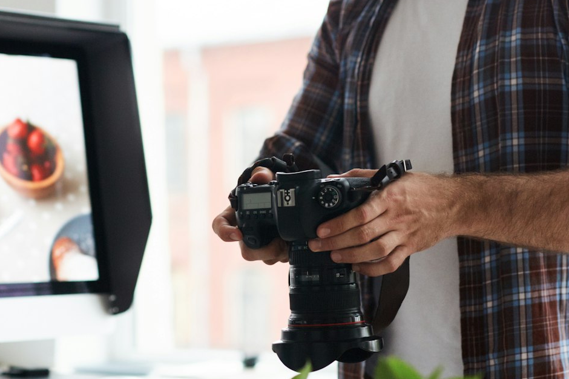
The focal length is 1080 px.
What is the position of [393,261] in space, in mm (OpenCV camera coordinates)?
(117, 78, 1189)

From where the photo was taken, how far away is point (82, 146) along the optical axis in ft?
5.88

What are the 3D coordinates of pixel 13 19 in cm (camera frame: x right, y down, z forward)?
(-43, -27, 170)

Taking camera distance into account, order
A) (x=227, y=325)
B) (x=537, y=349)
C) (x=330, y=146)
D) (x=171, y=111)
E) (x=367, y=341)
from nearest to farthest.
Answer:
1. (x=367, y=341)
2. (x=537, y=349)
3. (x=330, y=146)
4. (x=171, y=111)
5. (x=227, y=325)

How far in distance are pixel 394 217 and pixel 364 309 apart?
0.34 metres

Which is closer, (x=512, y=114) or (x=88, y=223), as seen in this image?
(x=512, y=114)

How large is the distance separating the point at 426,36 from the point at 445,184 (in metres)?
0.40

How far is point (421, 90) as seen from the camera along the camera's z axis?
1514 millimetres

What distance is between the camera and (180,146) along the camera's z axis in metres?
2.86

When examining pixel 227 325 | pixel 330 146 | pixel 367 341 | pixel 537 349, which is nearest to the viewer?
pixel 367 341

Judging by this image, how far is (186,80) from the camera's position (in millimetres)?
2934

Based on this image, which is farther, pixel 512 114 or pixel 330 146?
pixel 330 146

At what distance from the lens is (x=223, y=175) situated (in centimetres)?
356

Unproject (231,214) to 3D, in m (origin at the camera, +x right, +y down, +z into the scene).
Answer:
(-0.07, 0.03, 1.36)

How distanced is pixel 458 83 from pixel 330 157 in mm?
279

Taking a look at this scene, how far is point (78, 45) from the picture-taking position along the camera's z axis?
1.80m

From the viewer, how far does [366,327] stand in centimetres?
112

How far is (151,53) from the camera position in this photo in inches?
107

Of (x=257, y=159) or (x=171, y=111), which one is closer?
(x=257, y=159)

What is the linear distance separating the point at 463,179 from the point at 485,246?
197 mm

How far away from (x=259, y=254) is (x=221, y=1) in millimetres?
1536

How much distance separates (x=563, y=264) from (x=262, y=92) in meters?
2.10

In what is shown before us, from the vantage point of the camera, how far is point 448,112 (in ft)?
4.85
